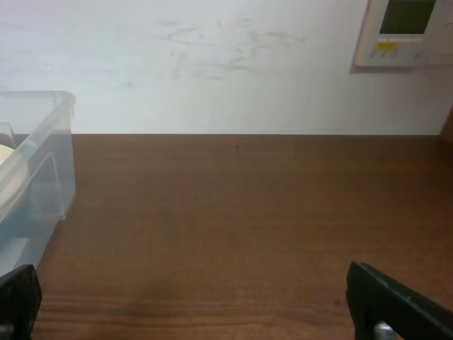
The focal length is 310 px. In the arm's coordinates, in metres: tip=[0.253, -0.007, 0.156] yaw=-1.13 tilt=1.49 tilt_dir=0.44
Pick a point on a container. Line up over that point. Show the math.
Container: at (28, 189)
Going straight down, the gripper lands: below the picture
Gap right in the picture: about -0.147 m
Gap up in the picture: about 0.171 m
Picture right, in the arm's axes = (cos(yaw), sin(yaw)) = (cos(-1.13), sin(-1.13)) = (0.427, -0.904)
Picture up, in the arm's axes = (-sin(yaw), cos(yaw)) = (0.904, 0.427)
Move = gap right * picture right + gap up * picture up = -0.147 * (0.427, -0.904) + 0.171 * (0.904, 0.427) = (0.092, 0.206) m
Target = tip + move = (0.253, -0.007) + (0.092, 0.206) = (0.345, 0.199) m
Distance to move = sqrt(0.092^2 + 0.206^2) = 0.226 m
Lined up to begin with (within 0.02 m)? 0.226 >= 0.02, so no
